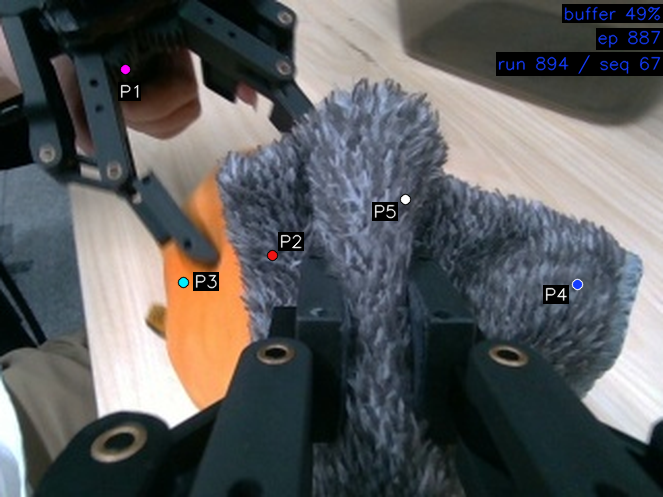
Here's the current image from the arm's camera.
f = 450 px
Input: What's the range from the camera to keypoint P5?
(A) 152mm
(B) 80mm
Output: (B)
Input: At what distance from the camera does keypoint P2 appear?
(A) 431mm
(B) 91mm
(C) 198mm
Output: (B)
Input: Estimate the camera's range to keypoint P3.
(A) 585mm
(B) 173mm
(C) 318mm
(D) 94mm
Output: (B)
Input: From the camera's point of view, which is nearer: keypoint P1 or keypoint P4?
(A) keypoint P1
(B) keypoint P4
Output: (B)
